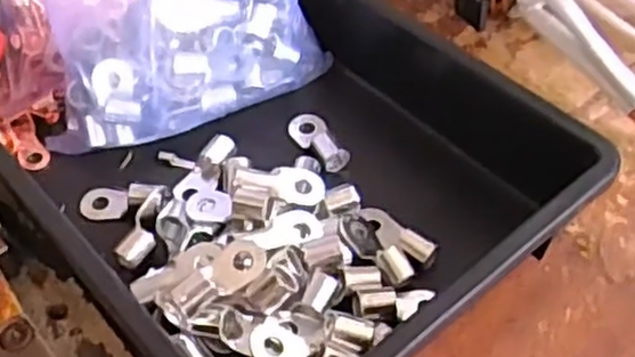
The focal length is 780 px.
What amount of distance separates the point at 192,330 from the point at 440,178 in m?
0.183

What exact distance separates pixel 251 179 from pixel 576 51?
0.232 metres

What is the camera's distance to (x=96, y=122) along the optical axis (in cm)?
46.0

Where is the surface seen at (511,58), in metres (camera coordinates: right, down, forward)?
(0.133, -0.082, 0.552)

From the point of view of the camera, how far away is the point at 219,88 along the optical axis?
472mm

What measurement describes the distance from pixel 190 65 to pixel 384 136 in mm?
135

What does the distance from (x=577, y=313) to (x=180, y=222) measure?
21.7 centimetres

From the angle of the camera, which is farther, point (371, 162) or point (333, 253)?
point (371, 162)

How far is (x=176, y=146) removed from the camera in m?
0.478

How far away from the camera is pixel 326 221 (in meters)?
0.429

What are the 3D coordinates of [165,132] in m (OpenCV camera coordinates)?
(-0.092, -0.028, 0.471)

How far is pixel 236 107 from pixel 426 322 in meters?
0.202

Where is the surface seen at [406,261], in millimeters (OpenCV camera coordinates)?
(46, 44, 412)

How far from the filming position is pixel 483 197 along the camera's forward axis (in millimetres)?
456

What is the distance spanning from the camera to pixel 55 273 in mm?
409

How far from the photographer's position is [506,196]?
0.453 meters

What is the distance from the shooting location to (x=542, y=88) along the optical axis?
533mm

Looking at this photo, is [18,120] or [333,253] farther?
[18,120]

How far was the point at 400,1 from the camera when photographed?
58.8cm

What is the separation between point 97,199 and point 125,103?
5.9 cm
